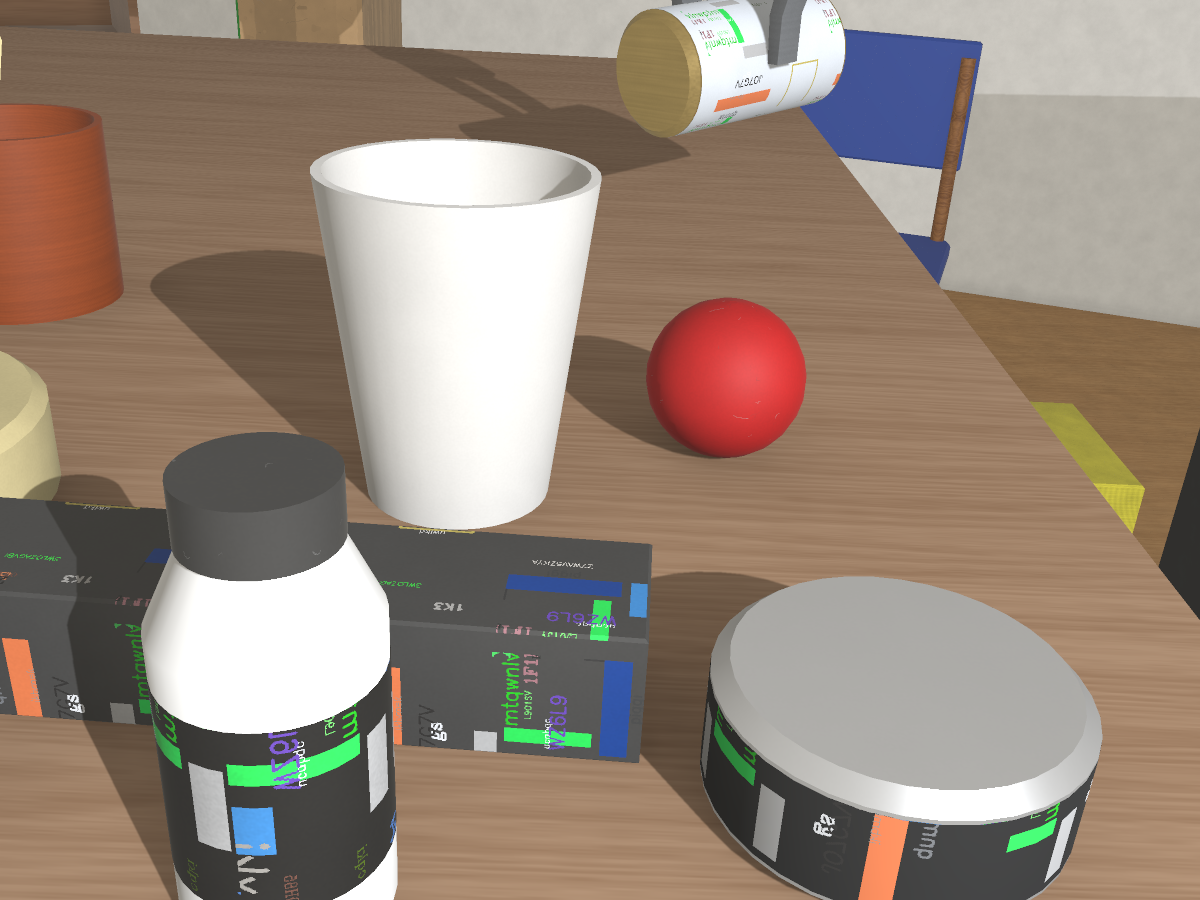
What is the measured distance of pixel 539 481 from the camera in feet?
1.284

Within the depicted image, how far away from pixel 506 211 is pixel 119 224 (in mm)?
411

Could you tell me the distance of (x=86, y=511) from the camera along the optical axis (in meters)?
0.310

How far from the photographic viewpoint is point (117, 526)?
30.4 cm

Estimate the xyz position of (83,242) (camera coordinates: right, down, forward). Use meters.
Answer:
(-0.224, -0.090, 0.523)

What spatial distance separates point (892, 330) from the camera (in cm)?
56.7

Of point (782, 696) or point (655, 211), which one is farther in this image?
point (655, 211)

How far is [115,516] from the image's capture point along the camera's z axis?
0.308 meters

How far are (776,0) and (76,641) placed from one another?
0.493 metres

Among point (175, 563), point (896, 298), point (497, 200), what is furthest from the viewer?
point (896, 298)

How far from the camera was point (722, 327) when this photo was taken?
407 millimetres

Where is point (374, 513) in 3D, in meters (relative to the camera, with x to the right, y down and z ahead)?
(-0.073, 0.020, 0.388)

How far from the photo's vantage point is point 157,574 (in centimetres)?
28.5

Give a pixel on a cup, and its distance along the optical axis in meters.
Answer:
(456,316), 0.340 meters

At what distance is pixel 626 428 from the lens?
45.5 cm

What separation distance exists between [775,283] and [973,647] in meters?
0.370

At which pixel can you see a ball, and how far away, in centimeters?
(726, 377), 40.2 centimeters

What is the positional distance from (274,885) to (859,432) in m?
0.302
